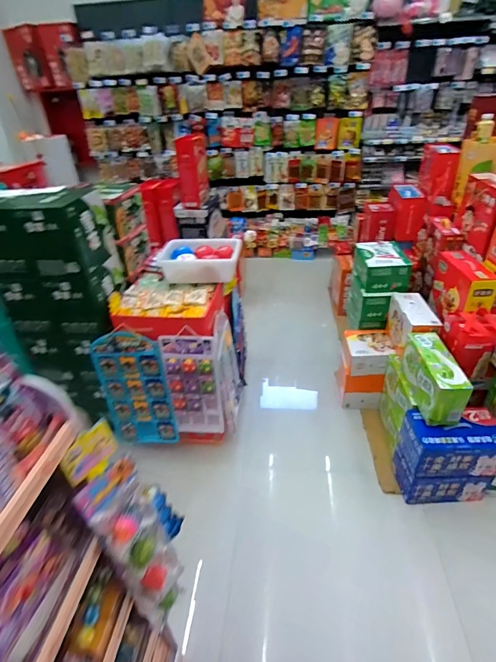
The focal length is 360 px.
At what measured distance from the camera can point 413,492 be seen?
1448 mm

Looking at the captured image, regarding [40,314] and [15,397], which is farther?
[40,314]

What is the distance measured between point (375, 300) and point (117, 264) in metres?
1.244

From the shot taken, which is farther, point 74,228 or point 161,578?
point 74,228

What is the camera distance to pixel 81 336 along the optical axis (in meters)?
1.532

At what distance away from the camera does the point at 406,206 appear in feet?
7.133

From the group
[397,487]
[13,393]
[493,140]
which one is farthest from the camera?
[493,140]

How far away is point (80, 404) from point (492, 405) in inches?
70.13

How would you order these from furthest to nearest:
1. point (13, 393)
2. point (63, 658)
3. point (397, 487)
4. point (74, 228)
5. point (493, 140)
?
point (493, 140) > point (397, 487) > point (74, 228) > point (63, 658) > point (13, 393)

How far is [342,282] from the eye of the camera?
97.02 inches

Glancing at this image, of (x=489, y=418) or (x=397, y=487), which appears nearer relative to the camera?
(x=489, y=418)

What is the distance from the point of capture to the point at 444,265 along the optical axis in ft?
5.337

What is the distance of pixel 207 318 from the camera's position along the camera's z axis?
1429mm

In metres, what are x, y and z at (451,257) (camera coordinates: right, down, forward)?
(0.908, -0.330, 1.601)

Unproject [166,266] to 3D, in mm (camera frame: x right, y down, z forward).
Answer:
(-372, -294, 1636)

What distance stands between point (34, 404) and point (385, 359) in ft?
5.147

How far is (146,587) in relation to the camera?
2.338ft

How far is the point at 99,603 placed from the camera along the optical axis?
0.689 meters

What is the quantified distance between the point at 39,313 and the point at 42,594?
3.935 ft

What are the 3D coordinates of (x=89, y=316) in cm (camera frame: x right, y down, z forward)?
(-67.2, -6.3, 151.4)

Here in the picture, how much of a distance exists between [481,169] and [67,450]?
6.726ft

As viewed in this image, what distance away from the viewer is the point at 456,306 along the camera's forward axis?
1.513 m

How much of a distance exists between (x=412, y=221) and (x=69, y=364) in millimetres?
2043
